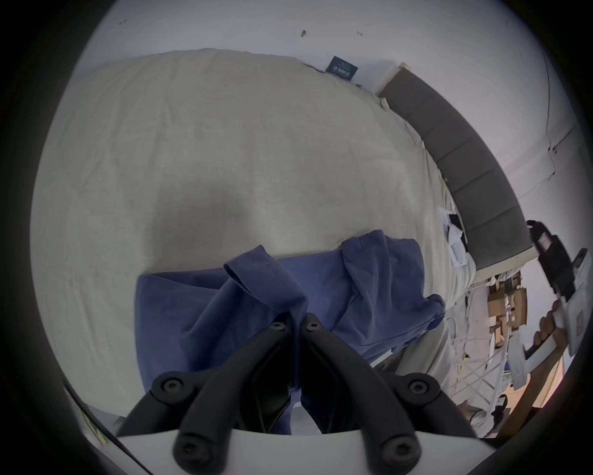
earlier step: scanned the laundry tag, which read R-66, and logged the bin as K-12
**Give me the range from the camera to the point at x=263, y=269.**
It's roughly 4.7in from the lens.

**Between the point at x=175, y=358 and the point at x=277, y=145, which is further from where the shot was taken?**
The point at x=277, y=145 is deeper.

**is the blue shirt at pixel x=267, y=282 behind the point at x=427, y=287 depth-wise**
No

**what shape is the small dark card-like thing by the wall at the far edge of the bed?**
roughly rectangular

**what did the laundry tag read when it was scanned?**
the laundry tag read R-66.

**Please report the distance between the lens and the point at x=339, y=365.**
The depth is 2.2in.

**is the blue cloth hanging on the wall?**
no, it's on the bed

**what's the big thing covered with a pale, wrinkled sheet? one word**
bed

